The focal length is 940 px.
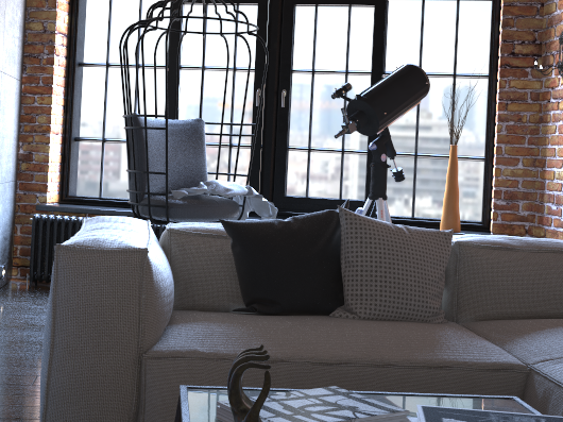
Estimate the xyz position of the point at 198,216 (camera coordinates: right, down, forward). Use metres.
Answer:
(-0.40, 0.02, 4.48)

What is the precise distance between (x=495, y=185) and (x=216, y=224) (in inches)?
108

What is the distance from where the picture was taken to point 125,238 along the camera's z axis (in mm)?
2812

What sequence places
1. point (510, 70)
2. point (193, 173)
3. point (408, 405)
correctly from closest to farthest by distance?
1. point (408, 405)
2. point (193, 173)
3. point (510, 70)

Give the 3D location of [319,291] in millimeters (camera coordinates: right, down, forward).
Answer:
(125, 268, 3193)

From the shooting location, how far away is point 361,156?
43.7 metres

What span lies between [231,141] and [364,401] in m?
4.48

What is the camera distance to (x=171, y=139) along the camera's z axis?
4.75 meters

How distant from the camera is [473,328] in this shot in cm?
334

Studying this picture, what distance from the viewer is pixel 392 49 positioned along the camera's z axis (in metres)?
43.3

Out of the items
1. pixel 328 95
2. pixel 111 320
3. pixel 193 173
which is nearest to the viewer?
pixel 111 320

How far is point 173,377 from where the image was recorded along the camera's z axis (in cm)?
264

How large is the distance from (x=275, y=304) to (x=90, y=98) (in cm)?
4133

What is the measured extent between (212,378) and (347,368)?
0.38 metres

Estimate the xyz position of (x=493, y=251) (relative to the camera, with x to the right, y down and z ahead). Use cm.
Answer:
(77, 14, 351)

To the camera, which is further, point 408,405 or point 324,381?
point 324,381

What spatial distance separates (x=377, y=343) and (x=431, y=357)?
0.16m

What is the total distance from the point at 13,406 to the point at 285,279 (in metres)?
1.07

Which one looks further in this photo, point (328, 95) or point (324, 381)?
point (328, 95)

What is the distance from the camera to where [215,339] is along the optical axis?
9.13 ft

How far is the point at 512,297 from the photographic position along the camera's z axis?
136 inches

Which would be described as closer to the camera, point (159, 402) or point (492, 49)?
point (159, 402)

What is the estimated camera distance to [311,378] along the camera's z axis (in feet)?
8.82
